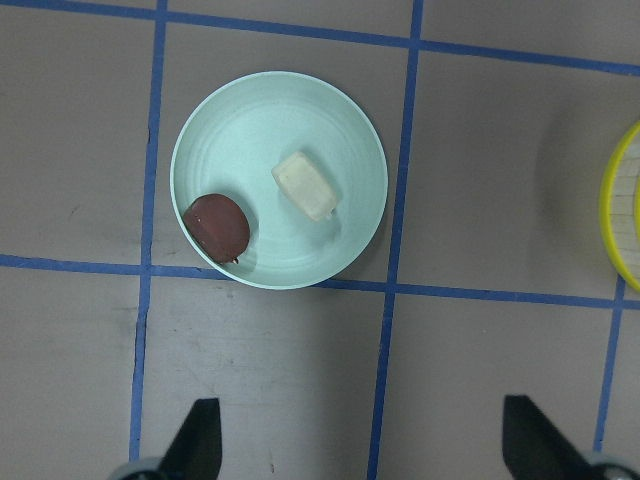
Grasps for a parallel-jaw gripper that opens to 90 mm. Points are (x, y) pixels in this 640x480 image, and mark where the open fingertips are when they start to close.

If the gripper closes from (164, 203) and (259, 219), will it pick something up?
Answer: Yes

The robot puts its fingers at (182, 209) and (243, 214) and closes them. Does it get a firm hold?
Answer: No

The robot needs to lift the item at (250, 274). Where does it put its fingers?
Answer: [[182, 246], [251, 201]]

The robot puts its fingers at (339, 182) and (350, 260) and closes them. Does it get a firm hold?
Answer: No

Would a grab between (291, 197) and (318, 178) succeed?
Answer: No

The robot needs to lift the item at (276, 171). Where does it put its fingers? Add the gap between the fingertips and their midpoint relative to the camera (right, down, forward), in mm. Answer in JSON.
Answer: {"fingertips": [[280, 207], [329, 168]], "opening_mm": 59, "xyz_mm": [-18, -49, 439]}

